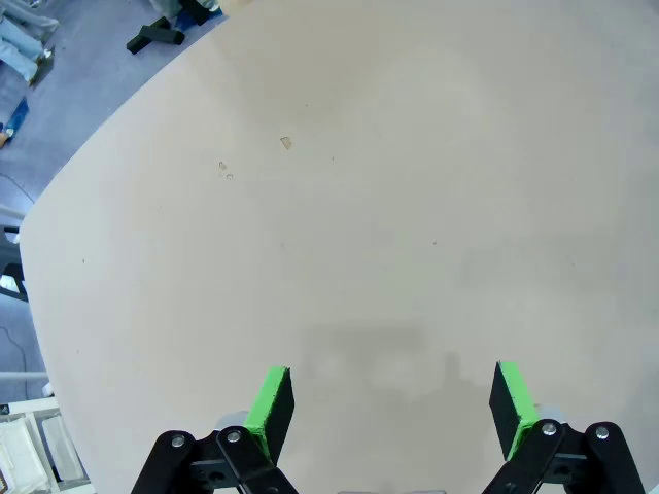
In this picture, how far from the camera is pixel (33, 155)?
roughly 179.9 centimeters

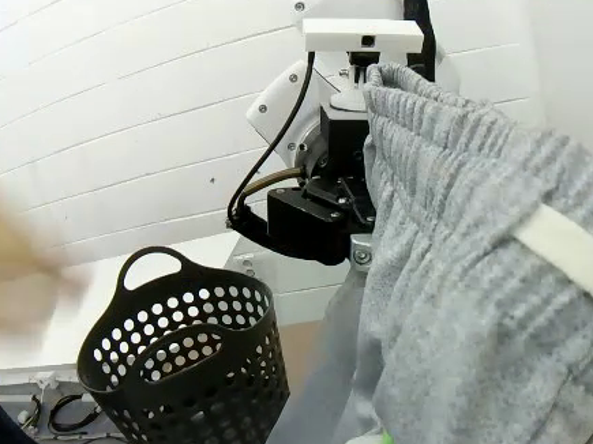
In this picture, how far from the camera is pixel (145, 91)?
roughly 163.3 centimeters

